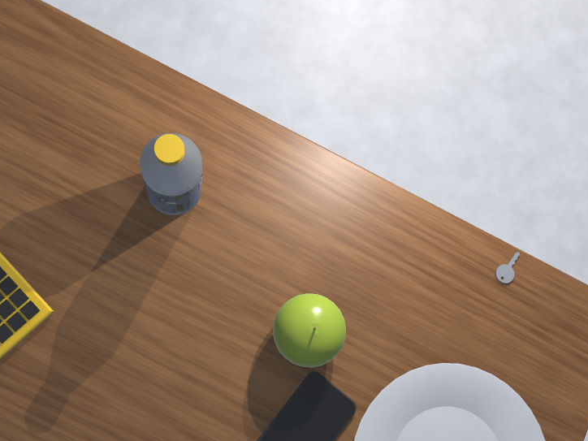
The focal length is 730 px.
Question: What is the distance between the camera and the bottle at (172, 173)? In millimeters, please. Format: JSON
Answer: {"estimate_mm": 754}

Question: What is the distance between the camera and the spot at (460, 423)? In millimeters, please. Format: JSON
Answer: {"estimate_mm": 880}

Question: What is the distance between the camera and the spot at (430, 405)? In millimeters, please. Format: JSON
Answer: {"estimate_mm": 878}

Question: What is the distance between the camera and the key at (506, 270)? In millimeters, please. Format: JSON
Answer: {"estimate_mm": 927}

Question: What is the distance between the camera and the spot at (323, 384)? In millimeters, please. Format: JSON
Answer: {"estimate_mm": 864}

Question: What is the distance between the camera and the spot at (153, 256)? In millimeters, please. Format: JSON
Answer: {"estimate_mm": 876}

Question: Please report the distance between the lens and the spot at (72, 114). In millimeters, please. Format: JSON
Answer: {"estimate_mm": 897}

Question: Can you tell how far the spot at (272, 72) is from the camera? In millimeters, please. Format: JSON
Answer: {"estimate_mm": 1607}

